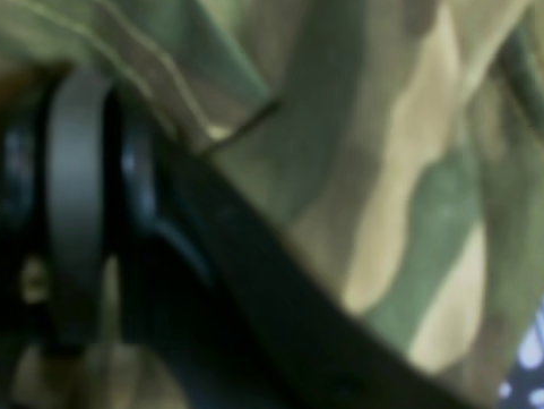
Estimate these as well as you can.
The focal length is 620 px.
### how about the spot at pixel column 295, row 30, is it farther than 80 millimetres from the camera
yes

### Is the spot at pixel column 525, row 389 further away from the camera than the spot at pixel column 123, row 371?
yes

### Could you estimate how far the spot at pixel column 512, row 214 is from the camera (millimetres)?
142

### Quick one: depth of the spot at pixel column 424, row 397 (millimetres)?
65

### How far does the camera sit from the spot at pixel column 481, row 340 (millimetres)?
146

